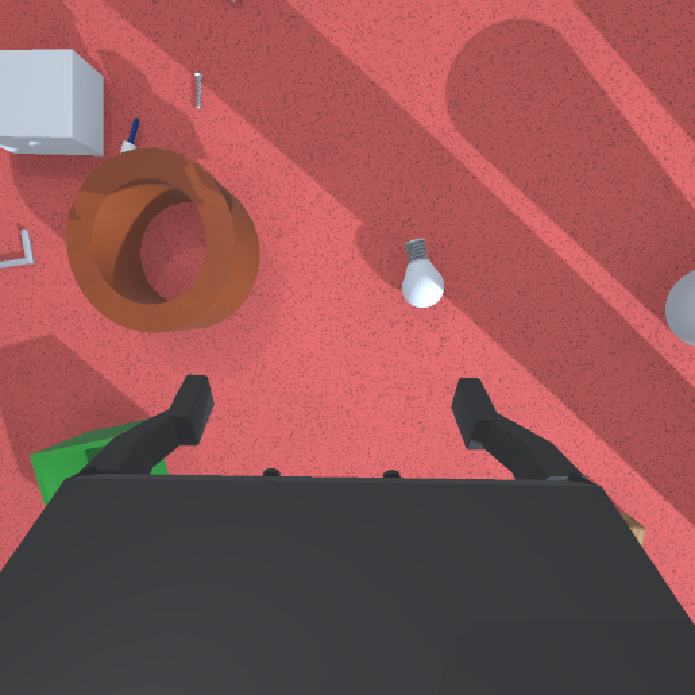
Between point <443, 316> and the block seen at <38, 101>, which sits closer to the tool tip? point <443, 316>
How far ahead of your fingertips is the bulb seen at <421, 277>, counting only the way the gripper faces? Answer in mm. about 95 mm
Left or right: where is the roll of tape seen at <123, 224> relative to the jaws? left
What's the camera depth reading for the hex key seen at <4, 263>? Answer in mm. about 283 mm
